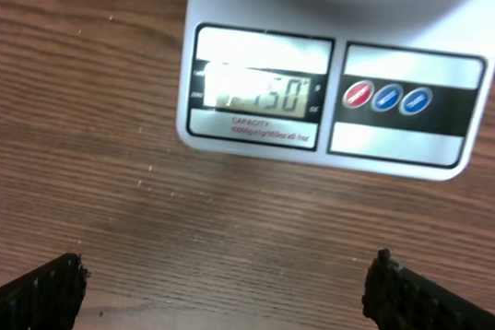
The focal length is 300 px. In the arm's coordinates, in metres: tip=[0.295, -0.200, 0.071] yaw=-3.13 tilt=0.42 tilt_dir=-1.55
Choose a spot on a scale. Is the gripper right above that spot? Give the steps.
Scale: pixel (333, 83)
Spot straight below the gripper: (229, 221)
Gap right in the image ~ 0.051 m
Gap up in the image ~ 0.074 m
Image right, in the arm's axes = (cos(yaw), sin(yaw)) = (cos(-3.13), sin(-3.13)) = (-1.000, -0.012)
Image up, in the arm's axes = (-sin(yaw), cos(yaw)) = (0.012, -1.000)
Move = gap right * image right + gap up * image up = 0.051 * (-1.000, -0.012) + 0.074 * (0.012, -1.000) = (-0.050, -0.075) m
New position = tip + move = (0.295, -0.200) + (-0.050, -0.075) = (0.245, -0.275) m
Length of the move = sqrt((-0.050)**2 + (-0.075)**2) = 0.090 m
Lined up (within 0.02 m)? 0.090 >= 0.02, so no
